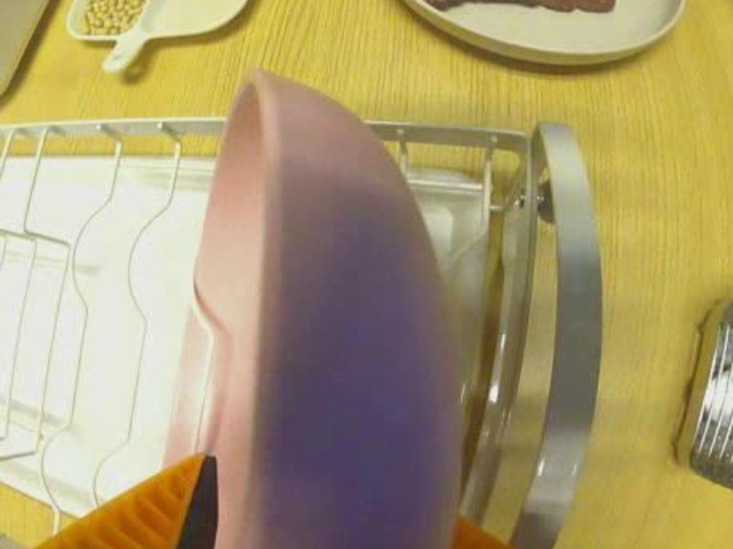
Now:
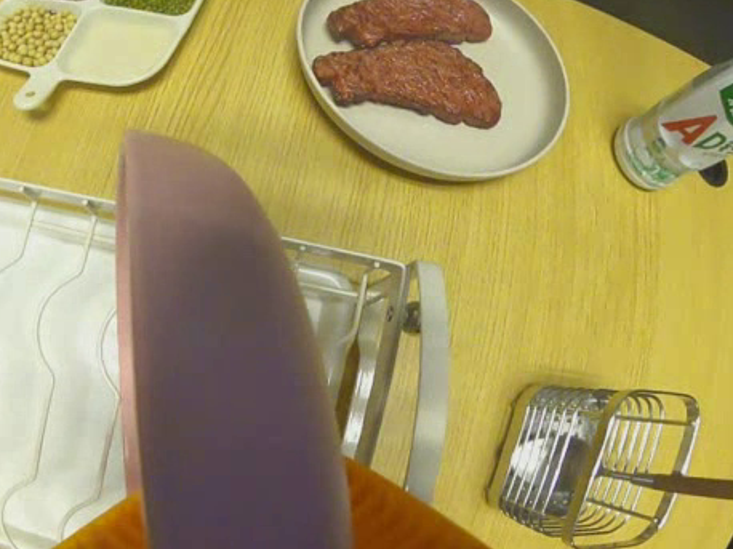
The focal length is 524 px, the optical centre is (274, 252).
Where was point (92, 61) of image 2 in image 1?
[174, 17]
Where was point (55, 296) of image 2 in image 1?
[155, 244]
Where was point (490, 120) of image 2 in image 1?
[606, 2]
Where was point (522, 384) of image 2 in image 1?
[709, 301]
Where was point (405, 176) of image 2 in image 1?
[527, 69]
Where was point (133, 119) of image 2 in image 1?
[226, 61]
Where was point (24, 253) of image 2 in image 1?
[123, 205]
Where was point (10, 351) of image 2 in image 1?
[111, 307]
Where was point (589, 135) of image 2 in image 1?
[719, 9]
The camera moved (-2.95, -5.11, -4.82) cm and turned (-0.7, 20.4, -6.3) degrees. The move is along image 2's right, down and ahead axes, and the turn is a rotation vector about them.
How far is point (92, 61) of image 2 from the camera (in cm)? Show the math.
In image 1: (174, 17)
Lens distortion: too large to triangulate
Depth ~ 33.4 cm
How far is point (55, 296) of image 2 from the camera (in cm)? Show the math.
In image 1: (155, 244)
Lens distortion: too large to triangulate
Depth ~ 29.3 cm
